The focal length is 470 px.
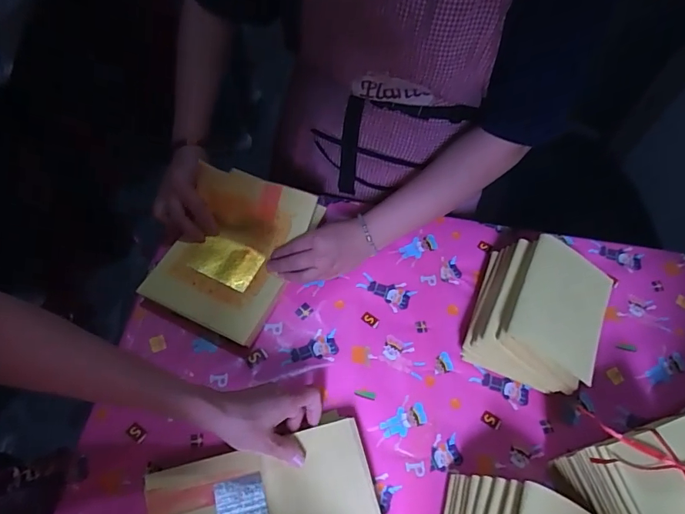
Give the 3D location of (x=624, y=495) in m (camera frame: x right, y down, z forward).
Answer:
(0.262, 0.222, 0.433)

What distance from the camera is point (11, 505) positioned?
1.366 feet

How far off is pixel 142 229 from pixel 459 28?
1.18 metres

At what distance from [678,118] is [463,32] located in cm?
96.5

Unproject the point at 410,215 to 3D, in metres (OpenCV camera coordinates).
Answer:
(0.087, -0.053, 0.597)

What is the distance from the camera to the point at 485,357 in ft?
1.89

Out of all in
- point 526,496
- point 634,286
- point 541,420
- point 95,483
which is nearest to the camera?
point 526,496

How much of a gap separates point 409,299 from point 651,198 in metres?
1.07

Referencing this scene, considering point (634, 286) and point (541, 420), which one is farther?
point (634, 286)

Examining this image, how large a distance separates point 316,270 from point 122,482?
323 millimetres

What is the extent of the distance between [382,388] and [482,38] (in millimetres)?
414

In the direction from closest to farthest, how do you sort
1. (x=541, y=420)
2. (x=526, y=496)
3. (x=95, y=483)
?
1. (x=526, y=496)
2. (x=95, y=483)
3. (x=541, y=420)

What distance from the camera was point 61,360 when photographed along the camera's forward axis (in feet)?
1.22

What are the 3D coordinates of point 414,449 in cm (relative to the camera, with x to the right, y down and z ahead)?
(8.5, 22.8, 55.2)

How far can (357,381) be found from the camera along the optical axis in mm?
584

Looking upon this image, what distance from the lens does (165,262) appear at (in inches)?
24.38

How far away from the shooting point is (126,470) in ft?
1.71

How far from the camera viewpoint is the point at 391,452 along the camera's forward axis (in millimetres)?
551

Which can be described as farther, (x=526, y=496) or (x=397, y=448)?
(x=397, y=448)

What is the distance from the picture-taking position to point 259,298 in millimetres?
603

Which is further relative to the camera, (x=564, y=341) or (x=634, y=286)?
(x=634, y=286)

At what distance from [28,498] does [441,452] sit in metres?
0.43

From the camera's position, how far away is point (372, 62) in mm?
539
